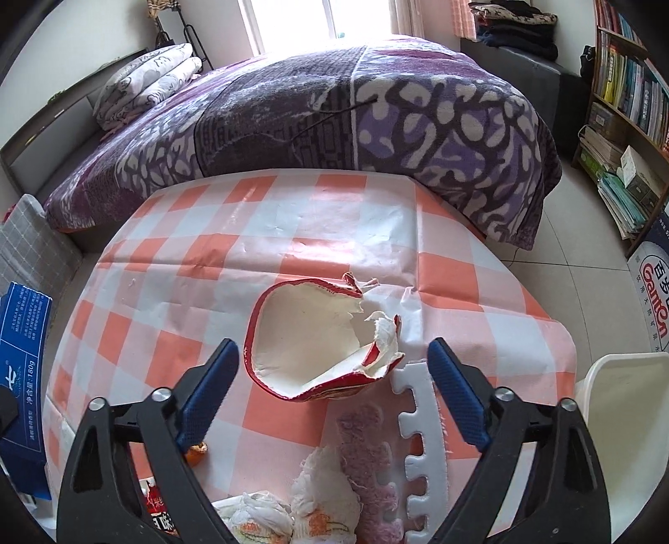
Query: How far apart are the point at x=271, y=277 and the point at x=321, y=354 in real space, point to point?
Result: About 0.093 m.
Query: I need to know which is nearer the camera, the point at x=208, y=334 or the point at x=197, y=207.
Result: The point at x=208, y=334.
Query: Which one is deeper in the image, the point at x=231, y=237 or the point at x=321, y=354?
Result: The point at x=231, y=237.
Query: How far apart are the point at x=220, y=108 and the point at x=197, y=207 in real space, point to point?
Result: About 0.183 m.
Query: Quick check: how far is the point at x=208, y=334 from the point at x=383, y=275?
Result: About 0.151 m.
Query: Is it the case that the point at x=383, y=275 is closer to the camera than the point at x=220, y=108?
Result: Yep.
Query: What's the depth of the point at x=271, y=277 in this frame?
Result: About 0.205 m.
